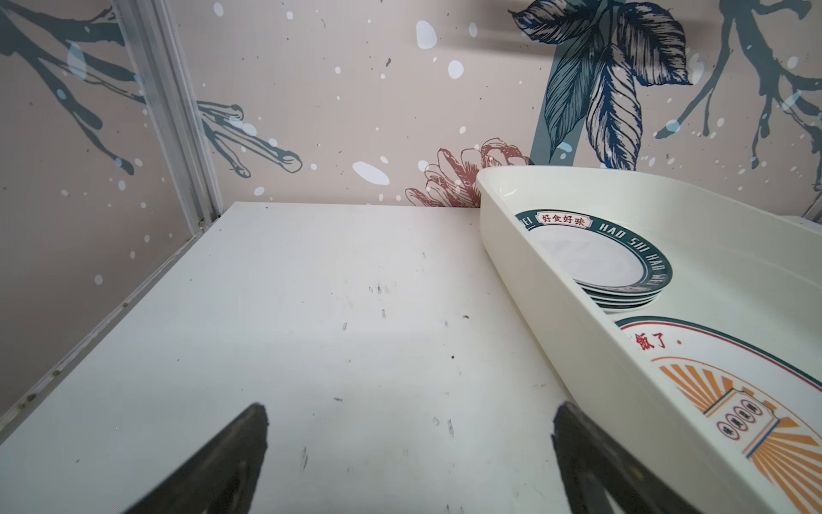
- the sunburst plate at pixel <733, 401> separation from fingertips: 279 millimeters
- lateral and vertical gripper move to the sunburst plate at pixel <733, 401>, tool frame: right 244 millimeters / down 105 millimeters
